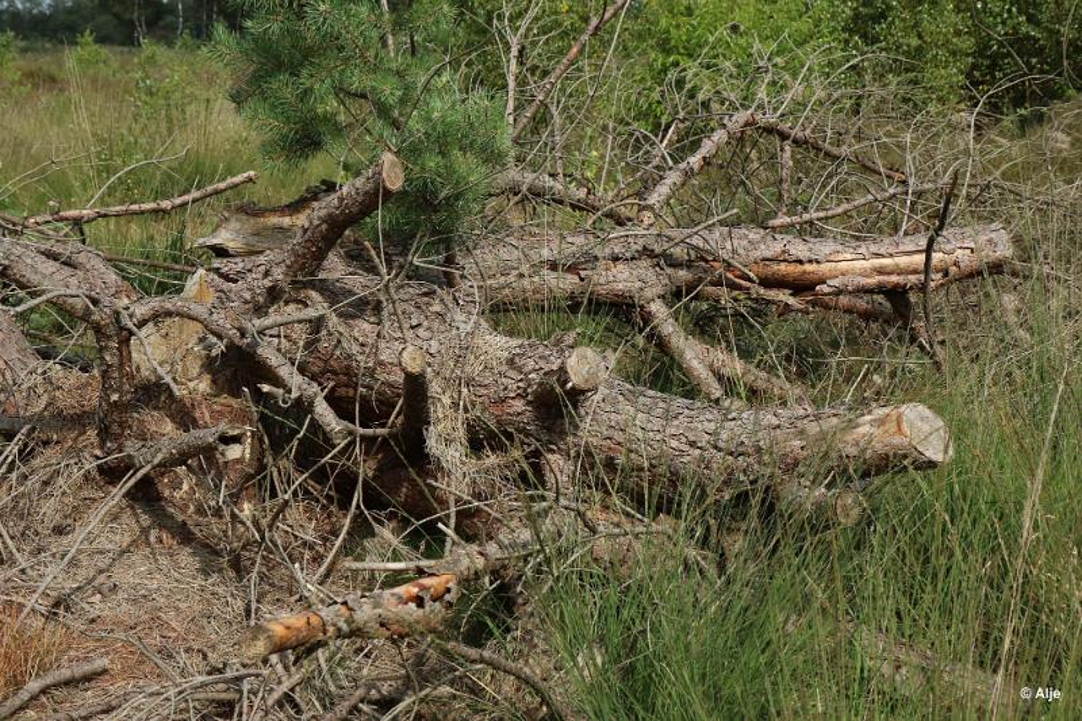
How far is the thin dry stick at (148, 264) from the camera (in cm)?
388.3
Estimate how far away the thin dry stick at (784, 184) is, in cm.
460.2
